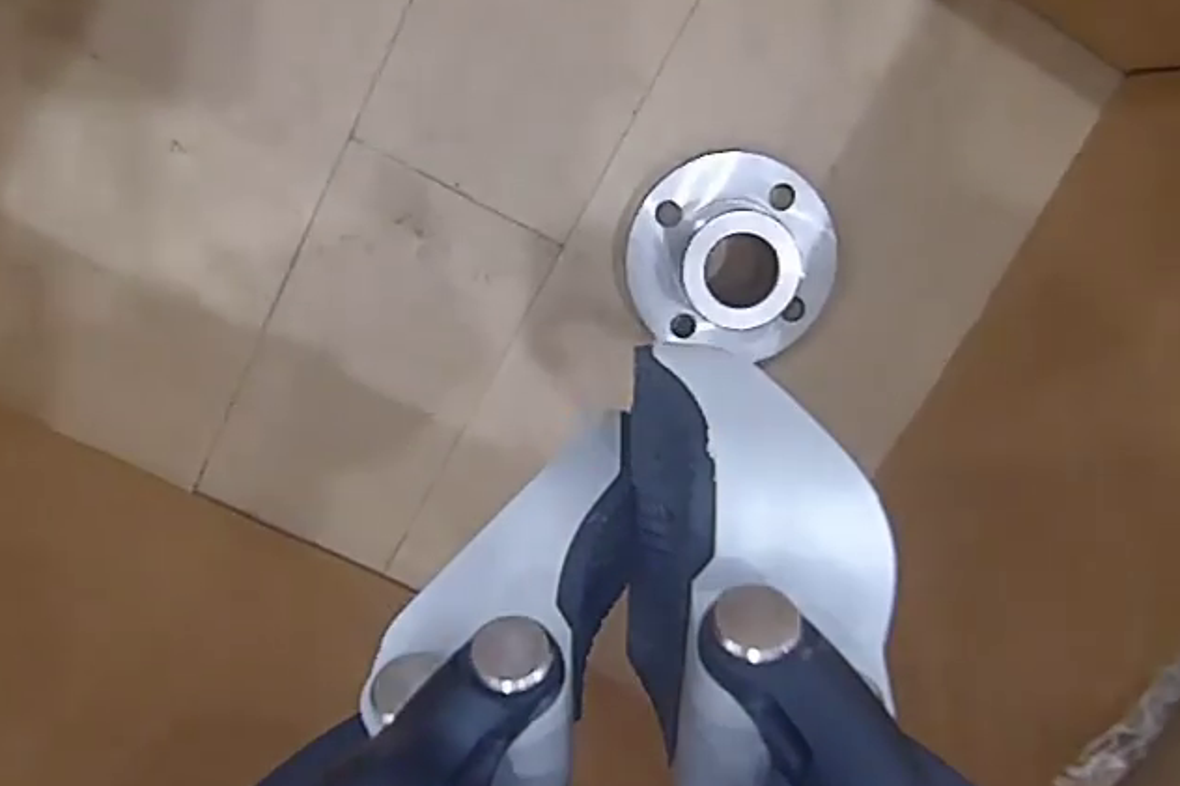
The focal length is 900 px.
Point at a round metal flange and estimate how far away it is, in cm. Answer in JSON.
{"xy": [730, 249], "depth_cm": 22.8}
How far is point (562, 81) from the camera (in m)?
0.226
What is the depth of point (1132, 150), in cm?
21.4
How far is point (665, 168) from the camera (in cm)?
23.4
